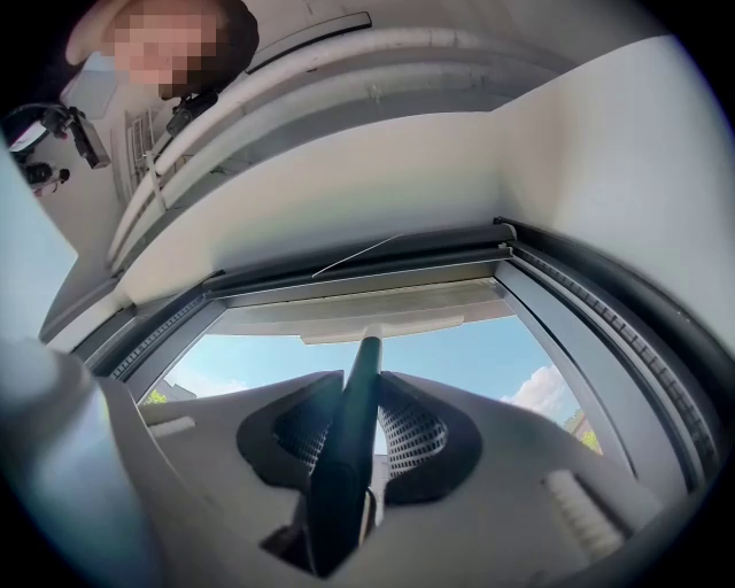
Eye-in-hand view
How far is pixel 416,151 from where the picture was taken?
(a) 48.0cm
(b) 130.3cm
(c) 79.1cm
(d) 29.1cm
(d)
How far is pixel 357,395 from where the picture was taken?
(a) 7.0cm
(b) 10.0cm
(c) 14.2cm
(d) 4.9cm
(b)
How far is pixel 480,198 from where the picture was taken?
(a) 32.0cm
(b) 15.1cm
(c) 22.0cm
(a)
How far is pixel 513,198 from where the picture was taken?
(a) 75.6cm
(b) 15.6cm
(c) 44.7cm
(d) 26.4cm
(d)
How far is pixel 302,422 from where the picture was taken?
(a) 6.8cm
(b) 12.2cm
(a)
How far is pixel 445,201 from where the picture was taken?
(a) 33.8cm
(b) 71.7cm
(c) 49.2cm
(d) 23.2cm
(a)
